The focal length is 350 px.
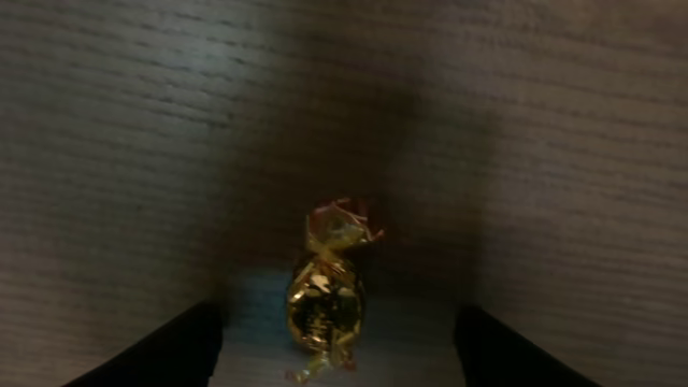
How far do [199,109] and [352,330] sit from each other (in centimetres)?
6.6

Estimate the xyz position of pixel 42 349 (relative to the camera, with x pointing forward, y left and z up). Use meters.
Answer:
(0.101, 0.087, -0.044)

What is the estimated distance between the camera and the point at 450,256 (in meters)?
0.098

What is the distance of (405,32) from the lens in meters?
0.080

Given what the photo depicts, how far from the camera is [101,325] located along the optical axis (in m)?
0.100

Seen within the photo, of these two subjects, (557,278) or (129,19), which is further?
(557,278)

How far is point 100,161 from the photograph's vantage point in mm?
86

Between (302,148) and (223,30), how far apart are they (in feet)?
0.104

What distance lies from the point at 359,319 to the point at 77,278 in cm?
7.7

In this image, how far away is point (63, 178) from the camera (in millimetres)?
87

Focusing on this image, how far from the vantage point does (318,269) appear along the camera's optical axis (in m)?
0.088

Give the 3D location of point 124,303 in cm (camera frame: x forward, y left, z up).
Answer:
(9.8, 6.1, -3.0)

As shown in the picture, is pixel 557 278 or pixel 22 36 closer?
pixel 22 36

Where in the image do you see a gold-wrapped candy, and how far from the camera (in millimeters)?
(325, 296), 88 millimeters

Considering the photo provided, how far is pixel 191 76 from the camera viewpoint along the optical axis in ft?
0.266

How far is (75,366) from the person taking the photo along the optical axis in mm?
104

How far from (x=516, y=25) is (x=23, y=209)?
12.9cm
